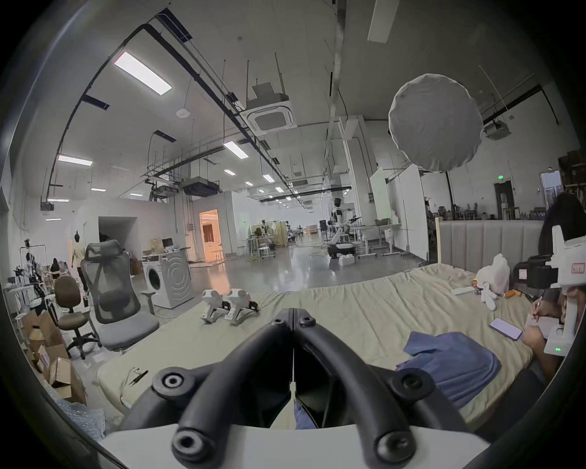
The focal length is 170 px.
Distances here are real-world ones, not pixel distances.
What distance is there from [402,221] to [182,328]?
13.796 feet

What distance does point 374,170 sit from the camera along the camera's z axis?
5788 millimetres

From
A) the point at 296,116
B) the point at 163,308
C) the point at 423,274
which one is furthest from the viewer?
the point at 296,116

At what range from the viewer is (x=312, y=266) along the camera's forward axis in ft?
13.386

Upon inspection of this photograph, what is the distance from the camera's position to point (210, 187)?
22.400 ft

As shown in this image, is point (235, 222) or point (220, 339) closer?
point (220, 339)

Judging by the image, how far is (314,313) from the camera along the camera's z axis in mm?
858

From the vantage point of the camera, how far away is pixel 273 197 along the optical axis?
7.911m

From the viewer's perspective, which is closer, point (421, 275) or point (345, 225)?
point (421, 275)

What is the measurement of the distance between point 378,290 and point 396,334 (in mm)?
475

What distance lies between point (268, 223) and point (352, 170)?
4284 mm

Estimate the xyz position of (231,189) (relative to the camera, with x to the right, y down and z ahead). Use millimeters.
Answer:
(-3038, -2233, 7936)

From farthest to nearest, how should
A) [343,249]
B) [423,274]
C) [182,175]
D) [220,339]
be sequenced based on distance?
[182,175] > [343,249] > [423,274] > [220,339]

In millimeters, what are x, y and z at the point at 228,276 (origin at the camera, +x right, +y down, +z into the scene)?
(-1728, 1097, 4301)

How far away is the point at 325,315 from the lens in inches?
31.94

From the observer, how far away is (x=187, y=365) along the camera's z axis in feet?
1.525

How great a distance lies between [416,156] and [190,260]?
26.920 ft

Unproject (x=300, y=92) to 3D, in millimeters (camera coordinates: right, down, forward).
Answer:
(236, -4534, 4276)

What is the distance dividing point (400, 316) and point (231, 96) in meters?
6.186

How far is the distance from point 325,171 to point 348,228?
182.12 inches

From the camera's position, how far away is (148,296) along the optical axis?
103.5 cm

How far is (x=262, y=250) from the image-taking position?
6.163 metres

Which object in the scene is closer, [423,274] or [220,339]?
[220,339]
